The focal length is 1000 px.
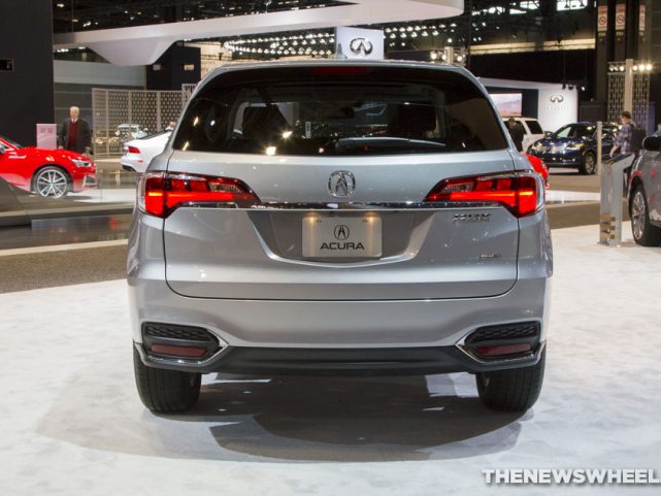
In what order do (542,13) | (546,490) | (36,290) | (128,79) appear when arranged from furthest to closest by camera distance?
1. (542,13)
2. (128,79)
3. (36,290)
4. (546,490)

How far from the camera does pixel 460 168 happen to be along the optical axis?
3.92 metres

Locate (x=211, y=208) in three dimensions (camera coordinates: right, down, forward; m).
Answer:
(-0.46, -0.15, 3.91)

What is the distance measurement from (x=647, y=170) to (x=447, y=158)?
787cm

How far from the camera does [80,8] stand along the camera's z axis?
55299mm

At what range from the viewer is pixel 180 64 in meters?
44.7

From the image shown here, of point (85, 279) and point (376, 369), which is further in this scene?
point (85, 279)

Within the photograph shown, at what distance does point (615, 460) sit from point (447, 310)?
96 cm

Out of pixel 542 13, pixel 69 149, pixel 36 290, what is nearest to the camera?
pixel 36 290

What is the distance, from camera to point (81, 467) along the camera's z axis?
13.0 ft

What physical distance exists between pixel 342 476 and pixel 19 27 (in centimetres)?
1871

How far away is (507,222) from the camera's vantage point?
13.0 feet

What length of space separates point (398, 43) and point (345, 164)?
67.3 metres

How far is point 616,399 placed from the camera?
502 cm

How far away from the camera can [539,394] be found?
496 centimetres

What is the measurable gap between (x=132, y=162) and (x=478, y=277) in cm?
2020

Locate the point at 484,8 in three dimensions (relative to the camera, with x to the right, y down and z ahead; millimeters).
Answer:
(9307, -14492, 60671)

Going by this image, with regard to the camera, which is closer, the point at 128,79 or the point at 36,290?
the point at 36,290

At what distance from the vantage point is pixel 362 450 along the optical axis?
4.19 metres

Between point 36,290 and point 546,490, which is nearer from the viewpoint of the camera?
point 546,490

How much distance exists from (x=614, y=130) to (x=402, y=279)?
92.2ft

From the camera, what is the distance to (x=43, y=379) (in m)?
5.38

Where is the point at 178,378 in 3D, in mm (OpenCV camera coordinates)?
(-683, 590, 4533)
